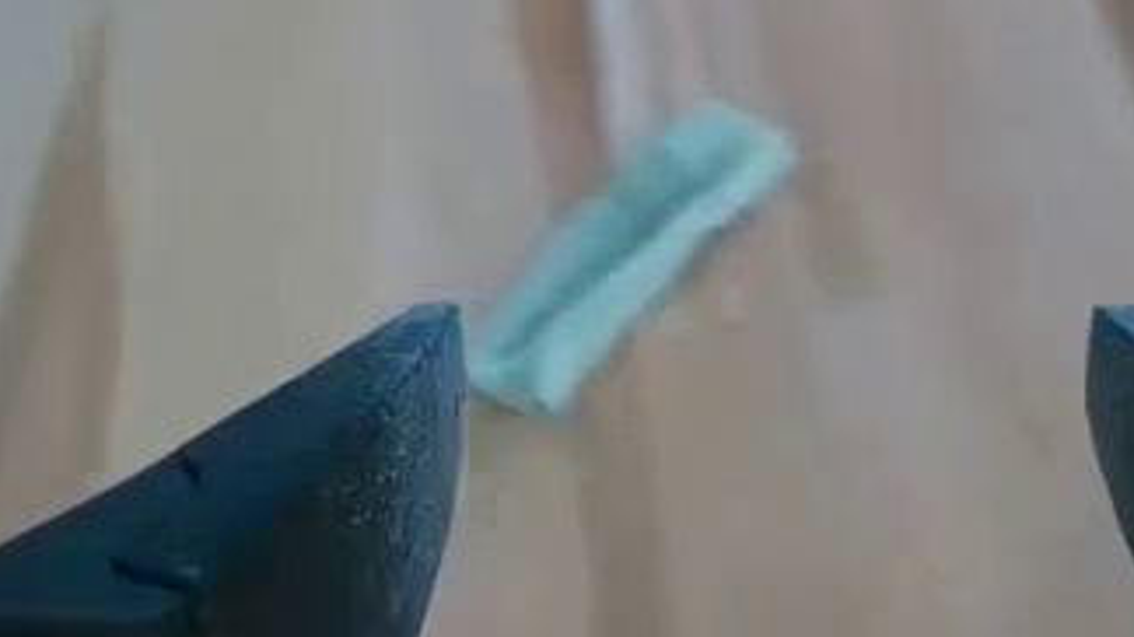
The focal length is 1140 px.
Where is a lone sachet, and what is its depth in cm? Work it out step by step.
Position in the image: (635, 253)
Endpoints: (486, 397), (754, 116)
Apparent span = sqrt((754 - 486)^2 + (397 - 116)^2) = 388 px
Actual span: about 6.6 cm
Depth = focal length * actual span / apparent span = 1140 * 6.6 / 388 = 19.4 cm
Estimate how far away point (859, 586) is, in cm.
16.3
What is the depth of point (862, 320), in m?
0.181
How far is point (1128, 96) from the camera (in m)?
0.188
